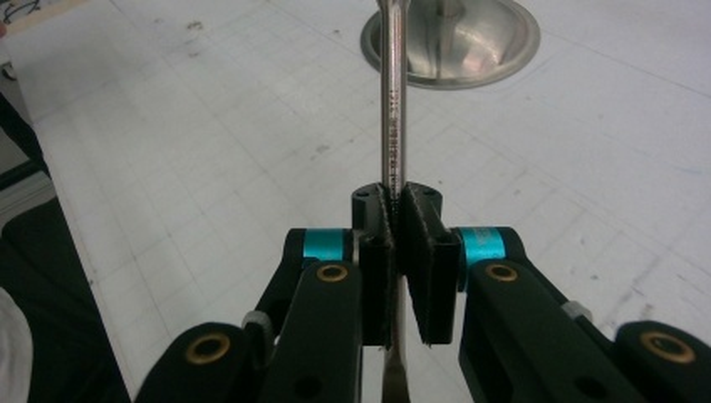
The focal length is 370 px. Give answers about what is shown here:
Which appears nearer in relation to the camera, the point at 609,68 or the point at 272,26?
the point at 609,68

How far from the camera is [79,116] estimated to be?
12.19 inches

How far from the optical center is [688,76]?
24.9 cm

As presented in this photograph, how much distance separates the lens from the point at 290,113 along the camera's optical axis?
0.277 m

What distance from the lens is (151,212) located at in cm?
23.8

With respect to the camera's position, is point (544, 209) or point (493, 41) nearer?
point (544, 209)

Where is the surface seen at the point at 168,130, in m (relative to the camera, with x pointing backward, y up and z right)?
(-0.284, 0.055, -0.146)

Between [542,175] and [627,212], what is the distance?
4.7 centimetres

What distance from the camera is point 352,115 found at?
268mm

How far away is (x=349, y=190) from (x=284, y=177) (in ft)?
0.152

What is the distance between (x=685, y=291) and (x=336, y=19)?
329mm

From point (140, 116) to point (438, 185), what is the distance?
0.248 m

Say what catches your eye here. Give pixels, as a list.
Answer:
- shaft (391, 101)

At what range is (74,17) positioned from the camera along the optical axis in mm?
423

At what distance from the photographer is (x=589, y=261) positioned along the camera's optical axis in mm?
185

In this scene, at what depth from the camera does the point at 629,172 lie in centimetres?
21.1

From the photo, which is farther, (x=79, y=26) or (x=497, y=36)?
(x=79, y=26)

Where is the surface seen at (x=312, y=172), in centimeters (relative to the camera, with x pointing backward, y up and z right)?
(-24.1, 1.9, -2.8)
